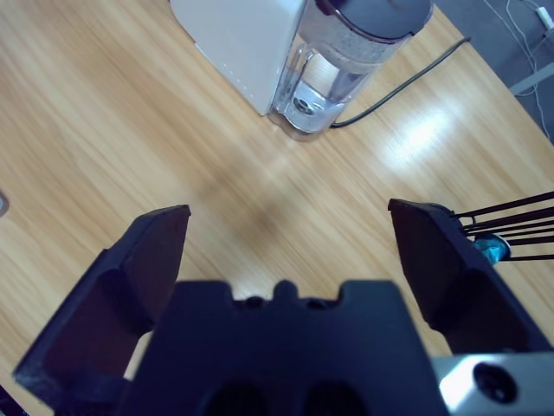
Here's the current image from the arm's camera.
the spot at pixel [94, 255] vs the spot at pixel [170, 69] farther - the spot at pixel [170, 69]
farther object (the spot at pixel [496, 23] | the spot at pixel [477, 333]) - the spot at pixel [496, 23]
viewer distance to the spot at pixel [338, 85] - 238 millimetres
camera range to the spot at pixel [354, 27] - 177 millimetres
